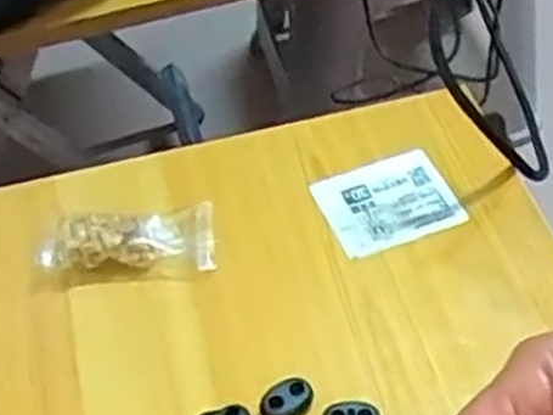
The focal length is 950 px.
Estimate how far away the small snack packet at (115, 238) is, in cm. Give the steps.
Edge pixels: (37, 253), (216, 238)
Real span ≈ 8.1 cm
Span in the image = √((216 − 37)² + (253 − 238)²) = 180 px
Depth = focal length × real span / span in the image = 950 × 8.1 / 180 = 42.8 cm
